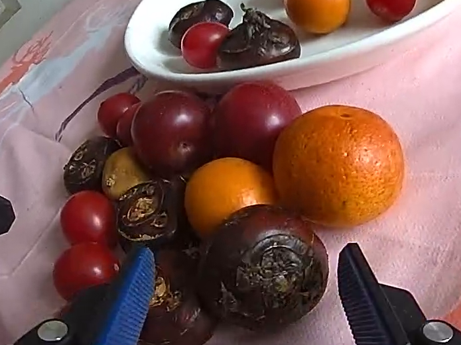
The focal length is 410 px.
The orange fruit near 338,156 narrower than 0.7 inches?
A) No B) Yes
A
If we moved the orange fruit near 338,156 instead of the camera, which way sideways would it need to go to be horizontally centred in the photo?
A) left B) right
A
Give the horizontal direction the small orange near 316,1 has to move in to be centred in the image.
A) left B) right
A
Against the small orange near 316,1 as a reference, what is the depth of the orange fruit near 338,156 relative to the camera? Select farther or closer.
A) closer B) farther
A
Direction in the image for moving the orange fruit near 338,156 to the small orange near 316,1? Select up or down.
A) up B) down
A
